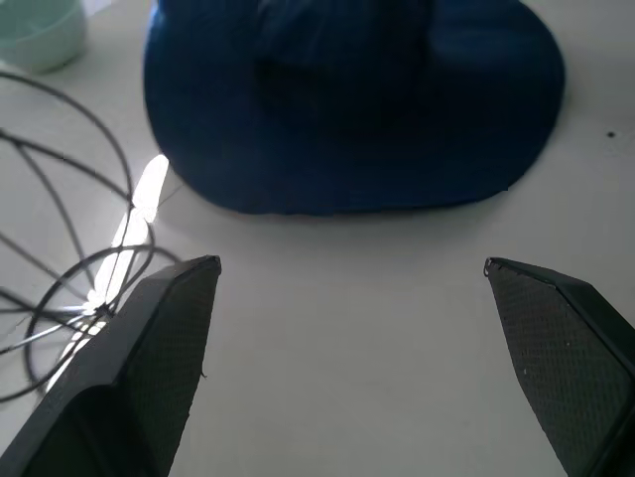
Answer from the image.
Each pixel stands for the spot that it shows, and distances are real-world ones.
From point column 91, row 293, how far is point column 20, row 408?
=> About 86 mm.
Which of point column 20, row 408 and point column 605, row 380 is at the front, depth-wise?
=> Point column 605, row 380.
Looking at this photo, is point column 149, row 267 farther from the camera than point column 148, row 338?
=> Yes.
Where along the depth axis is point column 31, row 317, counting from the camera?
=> About 295 mm.
